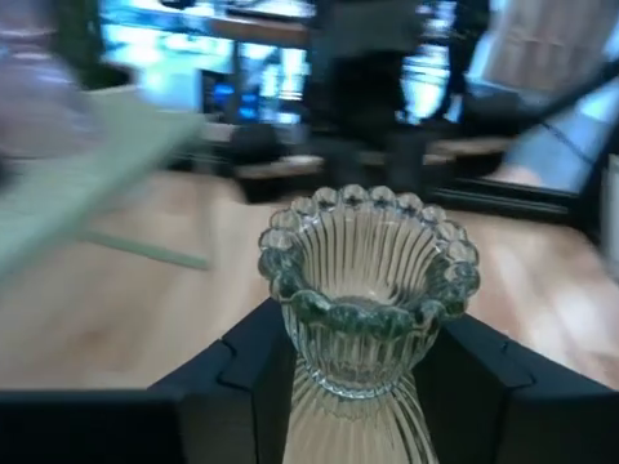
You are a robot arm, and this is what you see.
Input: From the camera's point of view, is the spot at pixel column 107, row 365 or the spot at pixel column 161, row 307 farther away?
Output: The spot at pixel column 161, row 307.
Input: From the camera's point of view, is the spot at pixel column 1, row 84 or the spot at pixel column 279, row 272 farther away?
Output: The spot at pixel column 1, row 84.
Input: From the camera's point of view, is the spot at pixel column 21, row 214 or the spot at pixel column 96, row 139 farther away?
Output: The spot at pixel column 96, row 139.
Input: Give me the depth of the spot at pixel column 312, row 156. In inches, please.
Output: Roughly 10.1 inches.
